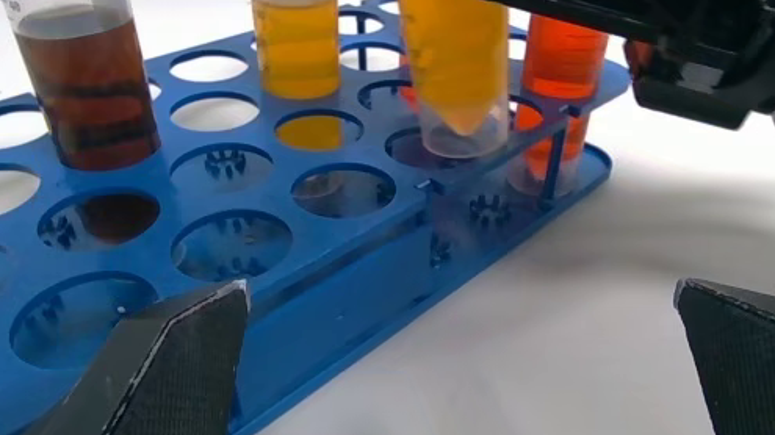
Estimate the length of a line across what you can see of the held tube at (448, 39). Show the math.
True size ≈ 2.8 cm
Edges: (406, 47), (506, 30)
Apparent size = √((506 - 406)² + (47 - 30)²) = 101 px
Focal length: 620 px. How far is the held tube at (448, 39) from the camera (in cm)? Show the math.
Distance = focal length × true size / apparent size = 620 × 2.8 / 101 = 17.2 cm
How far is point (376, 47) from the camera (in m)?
0.252
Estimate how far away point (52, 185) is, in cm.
16.1
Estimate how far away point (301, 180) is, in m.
0.172
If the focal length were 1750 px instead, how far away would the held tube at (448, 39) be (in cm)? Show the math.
Distance = focal length × true size / apparent size = 1750 × 2.8 / 101 = 48.5 cm
